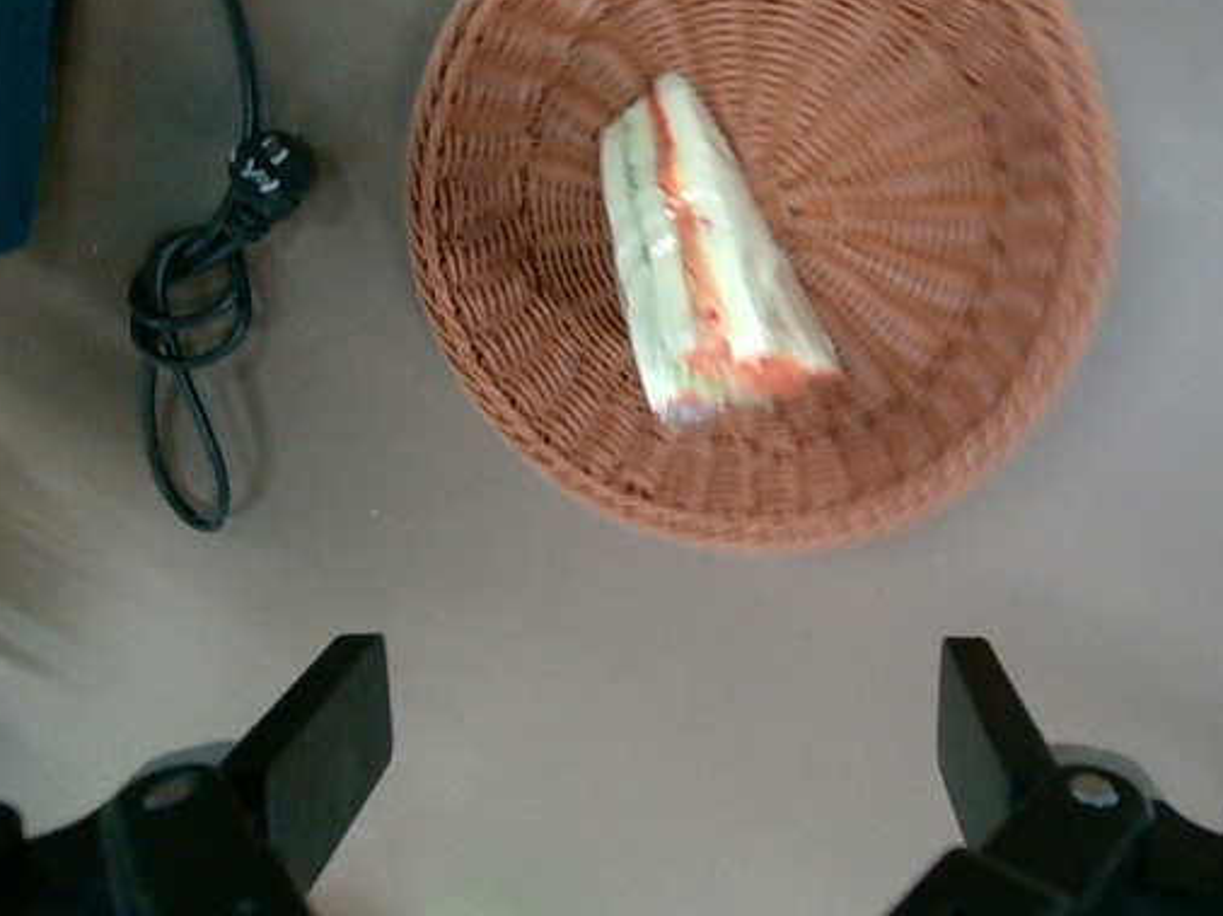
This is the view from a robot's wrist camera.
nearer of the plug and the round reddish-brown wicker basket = round reddish-brown wicker basket
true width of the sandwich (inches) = 2.6
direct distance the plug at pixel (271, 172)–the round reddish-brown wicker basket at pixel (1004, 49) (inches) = 13.1
